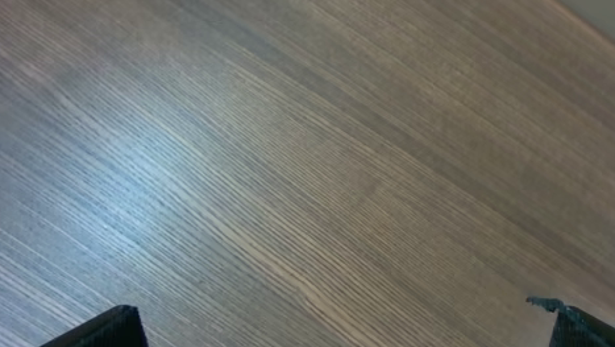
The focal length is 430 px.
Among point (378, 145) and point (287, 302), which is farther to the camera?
point (378, 145)

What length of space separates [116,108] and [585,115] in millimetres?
374

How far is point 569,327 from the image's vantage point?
0.083 metres

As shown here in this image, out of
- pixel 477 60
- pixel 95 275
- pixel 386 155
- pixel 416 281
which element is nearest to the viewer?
pixel 95 275

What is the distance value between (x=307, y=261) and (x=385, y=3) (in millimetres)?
228

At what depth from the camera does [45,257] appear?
253 millimetres

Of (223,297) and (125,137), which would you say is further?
(125,137)

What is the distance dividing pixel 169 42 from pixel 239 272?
169mm

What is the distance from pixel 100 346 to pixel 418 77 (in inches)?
12.00

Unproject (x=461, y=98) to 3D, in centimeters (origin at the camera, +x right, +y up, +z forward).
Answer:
(12.6, 6.1, 33.7)

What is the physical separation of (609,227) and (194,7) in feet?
1.198

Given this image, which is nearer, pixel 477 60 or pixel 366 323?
pixel 366 323

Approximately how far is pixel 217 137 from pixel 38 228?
0.374 feet

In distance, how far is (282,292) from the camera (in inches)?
10.43

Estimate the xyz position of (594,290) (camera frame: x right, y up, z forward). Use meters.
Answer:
(0.214, -0.088, 0.297)

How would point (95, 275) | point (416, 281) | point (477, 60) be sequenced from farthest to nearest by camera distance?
point (477, 60), point (416, 281), point (95, 275)

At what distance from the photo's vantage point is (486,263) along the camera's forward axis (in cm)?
29.2

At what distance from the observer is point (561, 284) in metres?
0.295

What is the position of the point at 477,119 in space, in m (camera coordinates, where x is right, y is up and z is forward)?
(0.137, 0.044, 0.333)

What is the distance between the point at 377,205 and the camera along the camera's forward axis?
11.58 inches

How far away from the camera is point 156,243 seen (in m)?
0.264

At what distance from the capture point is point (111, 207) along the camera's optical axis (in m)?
0.268

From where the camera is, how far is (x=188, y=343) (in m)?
0.248
